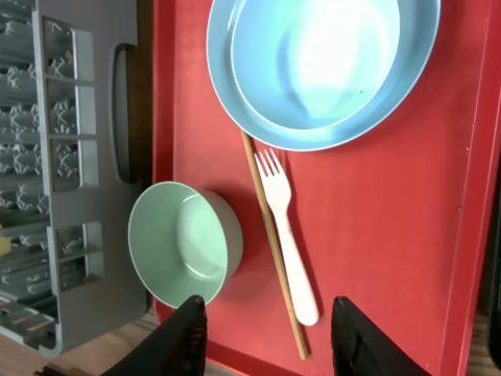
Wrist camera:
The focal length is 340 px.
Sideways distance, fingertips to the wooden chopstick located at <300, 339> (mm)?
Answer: From here, 28 millimeters to the right.
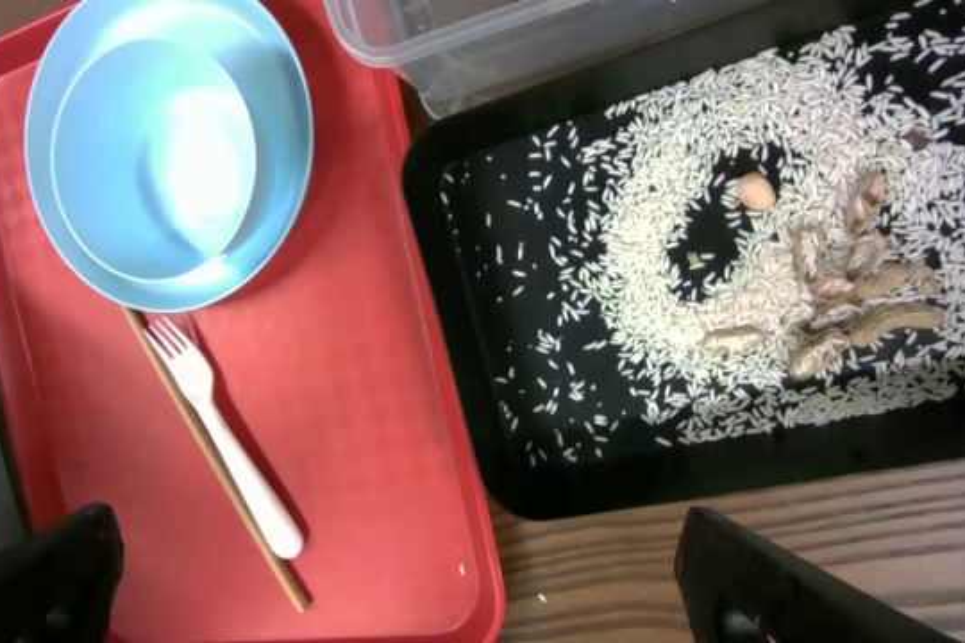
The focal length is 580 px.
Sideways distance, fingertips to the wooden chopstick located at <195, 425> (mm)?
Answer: From here, 123 millimeters to the left.
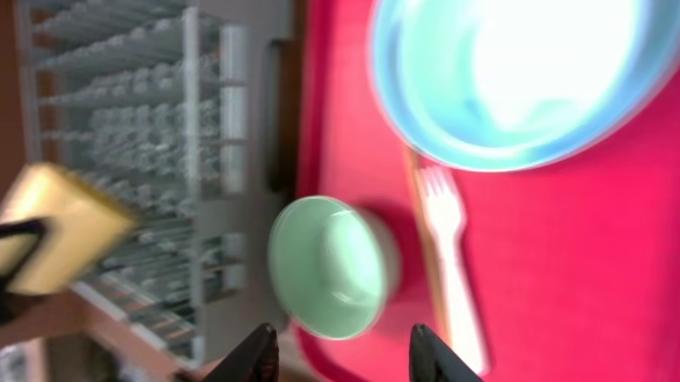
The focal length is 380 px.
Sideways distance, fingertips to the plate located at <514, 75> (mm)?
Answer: From here, 111 millimeters to the right.
